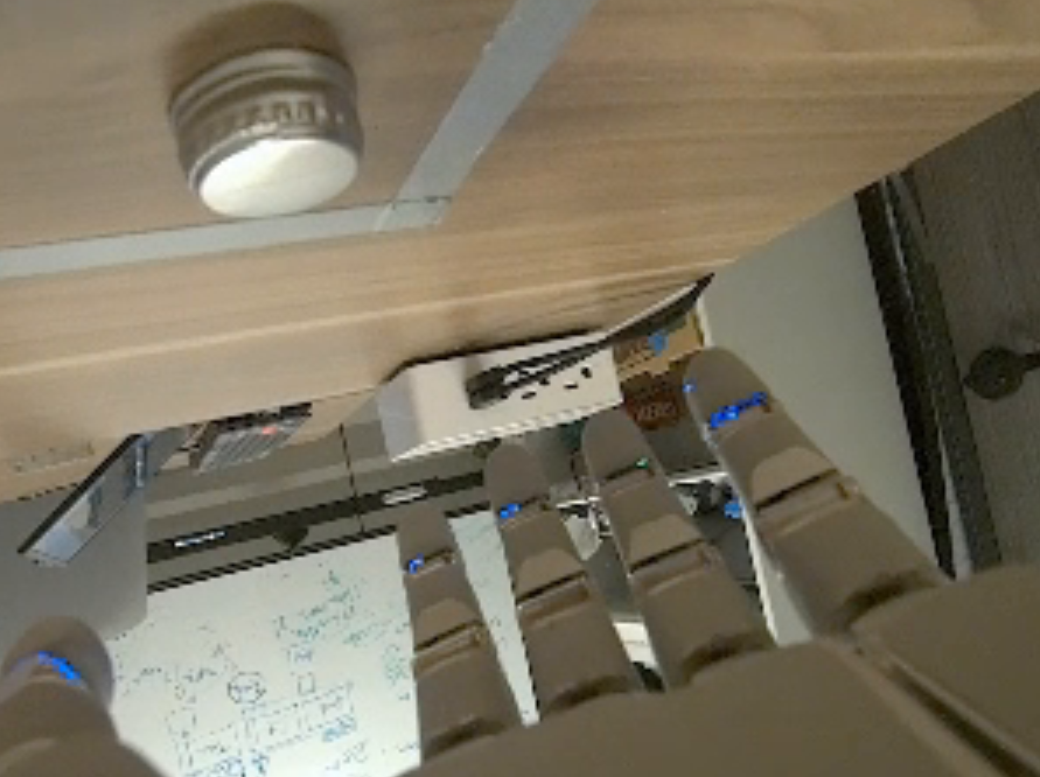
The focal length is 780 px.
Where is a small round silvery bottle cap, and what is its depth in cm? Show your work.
Location: (264, 124)
Edges: (180, 146), (356, 119)
Span in pixels = √((356 - 180)² + (146 - 119)²) = 178 px
True span ≈ 3.4 cm
Depth = focal length · true span / span in pixels = 780 · 3.4 / 178 = 14.9 cm
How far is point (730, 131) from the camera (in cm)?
23.5
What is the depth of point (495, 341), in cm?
45.2
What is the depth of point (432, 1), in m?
0.142
